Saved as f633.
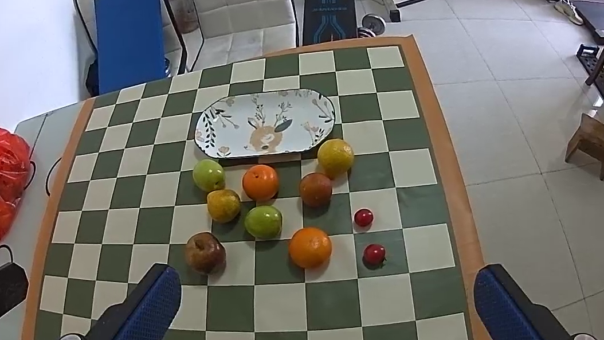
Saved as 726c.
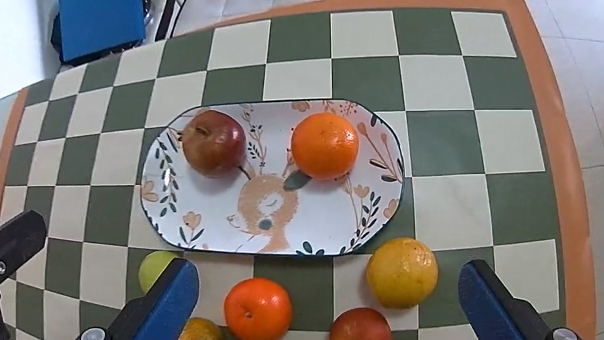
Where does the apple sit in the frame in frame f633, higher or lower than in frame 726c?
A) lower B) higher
A
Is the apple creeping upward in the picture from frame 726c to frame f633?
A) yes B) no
B
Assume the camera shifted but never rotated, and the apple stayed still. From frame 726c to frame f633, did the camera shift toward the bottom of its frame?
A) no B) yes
A
